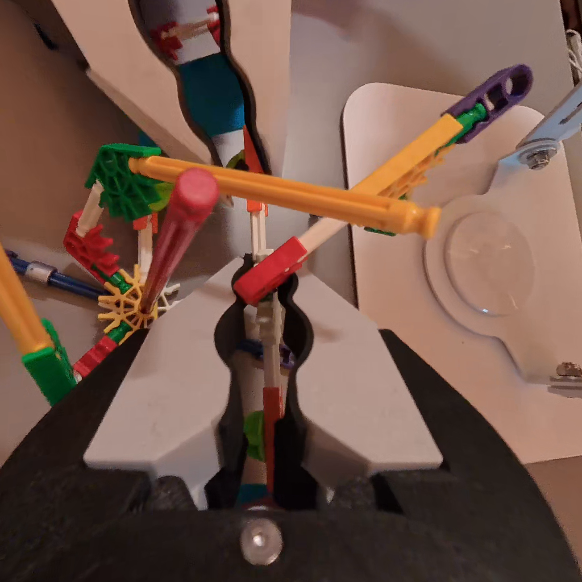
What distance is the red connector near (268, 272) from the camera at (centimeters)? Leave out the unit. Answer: 11
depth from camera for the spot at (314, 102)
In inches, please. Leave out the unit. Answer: 8
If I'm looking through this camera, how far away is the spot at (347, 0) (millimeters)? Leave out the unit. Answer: 235
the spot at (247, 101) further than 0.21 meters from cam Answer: nope
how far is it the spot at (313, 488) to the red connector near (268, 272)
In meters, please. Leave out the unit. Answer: 0.10
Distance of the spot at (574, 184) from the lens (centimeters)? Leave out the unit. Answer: 27
